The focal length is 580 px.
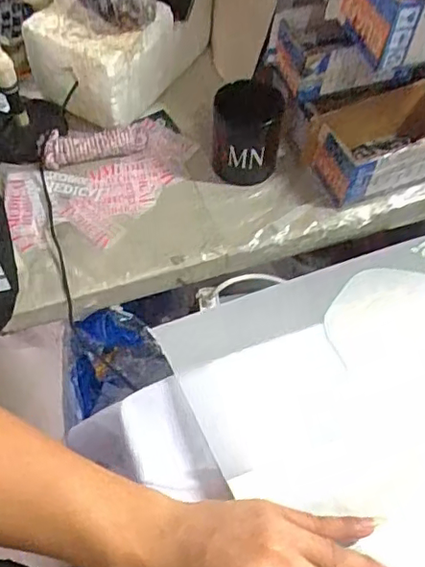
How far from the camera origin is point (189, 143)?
0.763 meters

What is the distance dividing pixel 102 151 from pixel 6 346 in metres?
0.774

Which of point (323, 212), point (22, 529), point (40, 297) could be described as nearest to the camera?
point (22, 529)

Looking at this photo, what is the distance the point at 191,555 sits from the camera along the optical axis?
0.319m

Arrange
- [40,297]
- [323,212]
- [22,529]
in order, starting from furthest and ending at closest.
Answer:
[323,212] → [40,297] → [22,529]

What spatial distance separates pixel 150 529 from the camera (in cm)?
33.3

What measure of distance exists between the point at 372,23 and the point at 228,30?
326 mm

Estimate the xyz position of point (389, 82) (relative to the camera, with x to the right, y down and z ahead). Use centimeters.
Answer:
(21.0, -23.7, 70.0)

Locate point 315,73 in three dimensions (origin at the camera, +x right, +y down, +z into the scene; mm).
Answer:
(114, -234, 655)

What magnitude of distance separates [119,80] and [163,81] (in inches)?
4.90

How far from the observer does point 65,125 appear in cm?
79.7

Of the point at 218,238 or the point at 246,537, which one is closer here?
the point at 246,537

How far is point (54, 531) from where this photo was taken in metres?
0.318

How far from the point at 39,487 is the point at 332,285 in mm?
298

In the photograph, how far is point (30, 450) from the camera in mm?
326

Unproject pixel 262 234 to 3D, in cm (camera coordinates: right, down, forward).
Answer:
(5.8, -5.7, 68.2)

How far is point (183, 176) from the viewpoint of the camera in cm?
74.3

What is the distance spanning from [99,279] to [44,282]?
6.2cm

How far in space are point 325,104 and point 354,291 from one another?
0.304 m

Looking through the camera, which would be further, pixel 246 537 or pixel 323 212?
pixel 323 212

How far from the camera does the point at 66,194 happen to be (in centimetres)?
73.0

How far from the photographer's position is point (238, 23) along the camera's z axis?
2.881 ft

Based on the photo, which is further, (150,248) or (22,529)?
(150,248)
